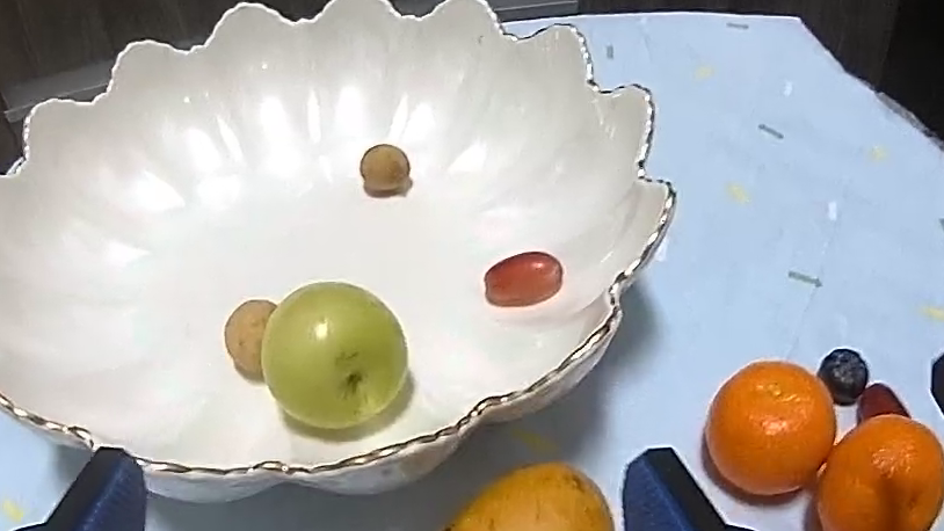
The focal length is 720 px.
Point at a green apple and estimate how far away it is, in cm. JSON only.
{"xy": [336, 359], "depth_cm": 21.8}
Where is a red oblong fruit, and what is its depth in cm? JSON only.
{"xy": [530, 276], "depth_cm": 26.5}
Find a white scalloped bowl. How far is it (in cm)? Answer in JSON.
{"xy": [189, 193], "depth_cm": 34.9}
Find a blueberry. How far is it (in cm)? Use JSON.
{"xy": [846, 376], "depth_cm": 22.1}
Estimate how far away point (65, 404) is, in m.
0.221
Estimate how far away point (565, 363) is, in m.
0.179
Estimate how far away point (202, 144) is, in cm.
35.9
